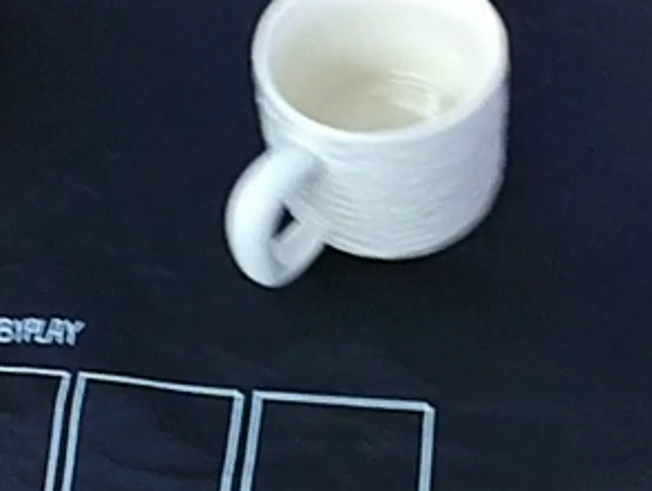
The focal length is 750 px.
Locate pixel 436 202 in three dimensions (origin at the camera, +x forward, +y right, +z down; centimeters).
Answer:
(28.5, 4.2, -1.7)

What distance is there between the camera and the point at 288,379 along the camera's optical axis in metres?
0.300

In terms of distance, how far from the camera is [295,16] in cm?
28.2

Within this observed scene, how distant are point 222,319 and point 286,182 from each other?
0.083 metres

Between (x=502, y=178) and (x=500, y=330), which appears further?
(x=502, y=178)

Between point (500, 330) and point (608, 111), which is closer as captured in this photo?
point (500, 330)

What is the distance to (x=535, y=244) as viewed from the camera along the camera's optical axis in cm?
31.4

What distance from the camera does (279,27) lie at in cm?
27.8

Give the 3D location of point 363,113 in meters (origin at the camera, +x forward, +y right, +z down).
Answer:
(0.301, 0.015, -0.053)

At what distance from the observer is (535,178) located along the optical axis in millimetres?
328

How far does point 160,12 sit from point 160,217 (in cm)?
13.2

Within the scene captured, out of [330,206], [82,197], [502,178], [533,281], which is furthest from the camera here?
[82,197]

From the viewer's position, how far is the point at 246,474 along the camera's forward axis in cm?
28.5

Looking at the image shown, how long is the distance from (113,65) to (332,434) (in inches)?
9.01

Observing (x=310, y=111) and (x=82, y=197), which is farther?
(x=82, y=197)

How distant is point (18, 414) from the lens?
1.004 feet

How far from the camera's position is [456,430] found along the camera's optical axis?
0.930 feet

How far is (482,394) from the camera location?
288 mm

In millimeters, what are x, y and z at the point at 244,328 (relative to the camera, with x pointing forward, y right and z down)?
(312, -34, 34)

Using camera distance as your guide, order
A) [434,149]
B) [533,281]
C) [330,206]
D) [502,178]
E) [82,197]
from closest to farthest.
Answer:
[434,149] < [330,206] < [533,281] < [502,178] < [82,197]

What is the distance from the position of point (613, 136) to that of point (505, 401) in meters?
0.139

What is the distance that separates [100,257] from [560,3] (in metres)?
0.265

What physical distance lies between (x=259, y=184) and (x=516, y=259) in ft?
0.392
